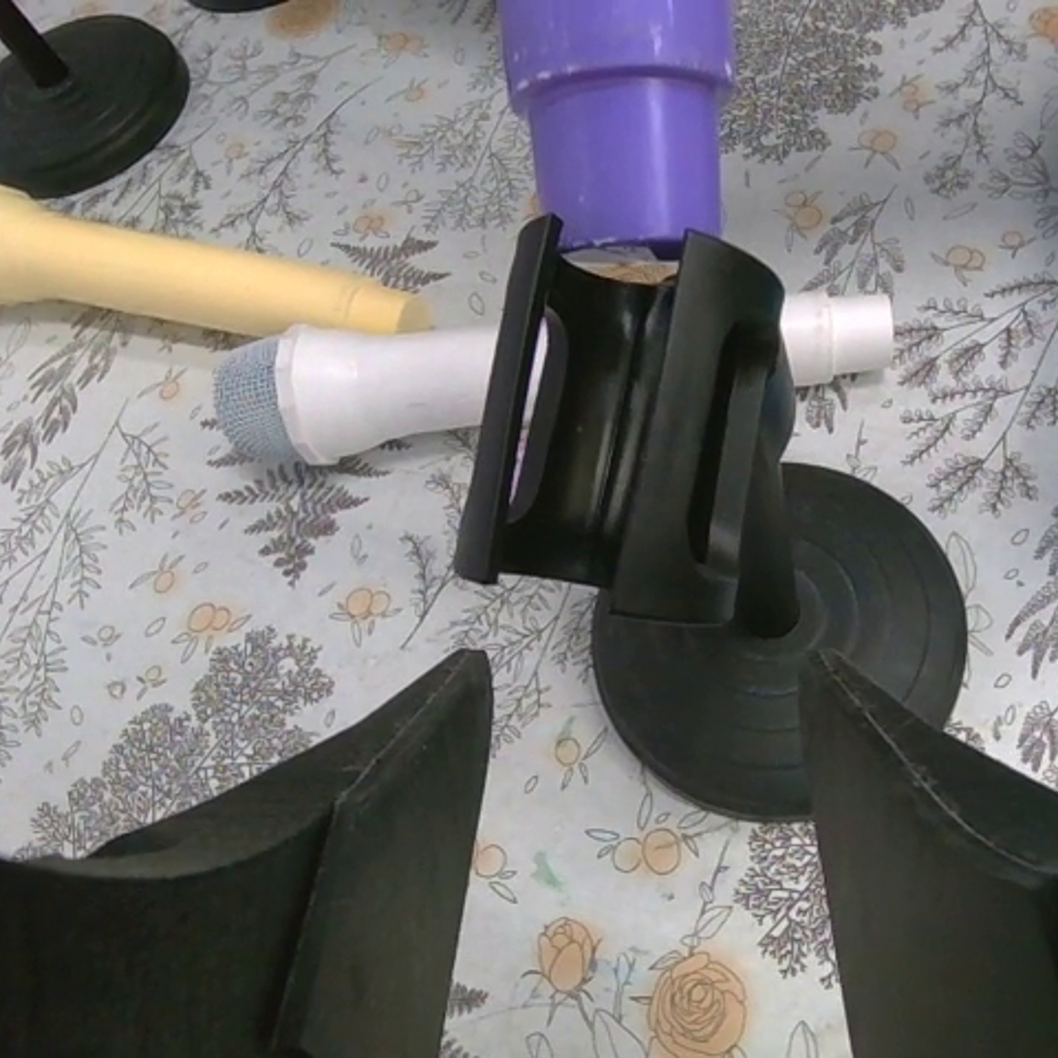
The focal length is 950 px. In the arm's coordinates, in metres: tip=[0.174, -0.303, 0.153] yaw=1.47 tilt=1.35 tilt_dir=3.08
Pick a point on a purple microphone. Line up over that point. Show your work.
Purple microphone: at (616, 65)
Where the gripper would land: (649, 658)
Error right in the picture ≈ 0.007 m, ignoring height (the point only appears left of the landing spot because of the viewpoint)
Error up in the picture ≈ 0.051 m
Picture right, in the arm's axes = (cos(yaw), sin(yaw)) = (cos(1.47), sin(1.47)) = (0.101, 0.995)
Picture up, in the arm's axes = (-sin(yaw), cos(yaw)) = (-0.995, 0.101)
Move = error right × picture right + error up × picture up = 0.007 × (0.101, 0.995) + 0.051 × (-0.995, 0.101) = (-0.050, 0.012) m
New position = tip + move = (0.174, -0.303) + (-0.050, 0.012) = (0.124, -0.291) m
Distance to move = √((-0.050)² + 0.012²) = 0.051 m
Lined up to begin with (within 0.02 m)? 0.051 ≥ 0.02, so no
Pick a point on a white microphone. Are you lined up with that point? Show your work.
White microphone: at (318, 391)
Where the gripper would land: (649, 658)
Error right in the picture ≈ -0.132 m
Error up in the picture ≈ 0.137 m
Picture right, in the arm's axes = (cos(yaw), sin(yaw)) = (cos(1.47), sin(1.47)) = (0.101, 0.995)
Picture up, in the arm's axes = (-sin(yaw), cos(yaw)) = (-0.995, 0.101)
Move = error right × picture right + error up × picture up = -0.132 × (0.101, 0.995) + 0.137 × (-0.995, 0.101) = (-0.150, -0.118) m
New position = tip + move = (0.174, -0.303) + (-0.150, -0.118) = (0.024, -0.421) m
Distance to move = √((-0.150)² + (-0.118)²) = 0.191 m
Lined up (within 0.02 m)? 0.191 ≥ 0.02, so no
